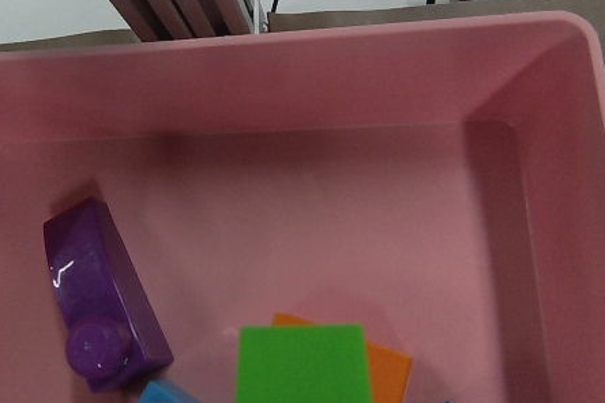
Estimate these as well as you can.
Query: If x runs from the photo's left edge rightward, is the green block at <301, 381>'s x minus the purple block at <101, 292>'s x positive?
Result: Yes.
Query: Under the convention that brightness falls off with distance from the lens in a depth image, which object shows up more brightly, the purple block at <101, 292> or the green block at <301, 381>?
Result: The green block.
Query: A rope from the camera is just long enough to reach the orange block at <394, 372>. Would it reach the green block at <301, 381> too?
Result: Yes.
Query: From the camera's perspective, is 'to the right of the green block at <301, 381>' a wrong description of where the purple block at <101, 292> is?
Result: Yes.
